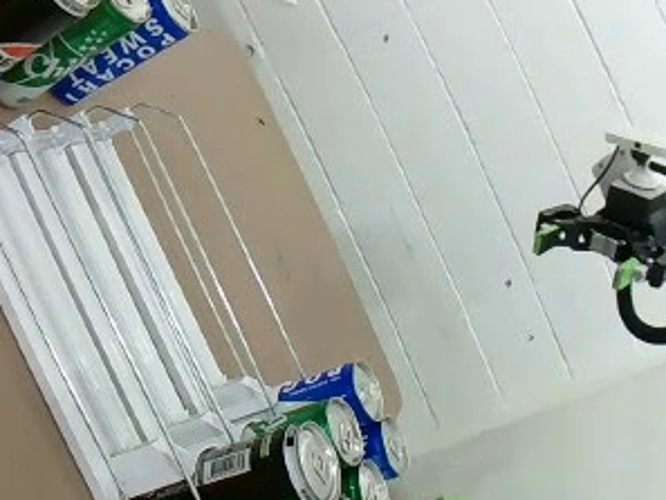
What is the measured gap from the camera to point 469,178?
2070 mm

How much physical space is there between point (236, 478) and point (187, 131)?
47.0 cm

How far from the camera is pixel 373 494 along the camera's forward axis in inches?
21.99

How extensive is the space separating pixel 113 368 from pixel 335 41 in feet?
5.441

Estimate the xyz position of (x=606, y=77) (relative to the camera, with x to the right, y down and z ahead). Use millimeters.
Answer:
(693, -432, 1940)

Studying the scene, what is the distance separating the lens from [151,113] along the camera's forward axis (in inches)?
30.94

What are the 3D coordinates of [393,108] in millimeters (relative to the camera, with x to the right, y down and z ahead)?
(161, -365, 2087)

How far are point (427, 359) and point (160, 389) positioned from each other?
5.379 feet

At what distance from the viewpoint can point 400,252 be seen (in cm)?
215.9

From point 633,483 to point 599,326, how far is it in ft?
1.471

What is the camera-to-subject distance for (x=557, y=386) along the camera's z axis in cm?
210.1

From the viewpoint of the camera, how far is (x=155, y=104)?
2.652 ft

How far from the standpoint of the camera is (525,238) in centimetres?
205.9

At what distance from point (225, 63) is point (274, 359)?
16.59 inches

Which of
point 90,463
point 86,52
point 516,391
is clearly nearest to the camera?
point 90,463

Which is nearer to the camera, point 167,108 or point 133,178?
point 133,178

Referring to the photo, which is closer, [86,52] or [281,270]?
[86,52]

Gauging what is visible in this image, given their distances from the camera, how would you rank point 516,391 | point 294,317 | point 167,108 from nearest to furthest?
point 167,108, point 294,317, point 516,391

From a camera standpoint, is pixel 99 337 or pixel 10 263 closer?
pixel 10 263

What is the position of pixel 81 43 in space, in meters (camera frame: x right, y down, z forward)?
(-0.173, -0.146, 0.538)

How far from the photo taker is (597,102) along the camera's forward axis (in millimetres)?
1956

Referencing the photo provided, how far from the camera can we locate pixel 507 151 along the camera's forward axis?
6.672ft

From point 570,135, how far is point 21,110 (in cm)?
164.0
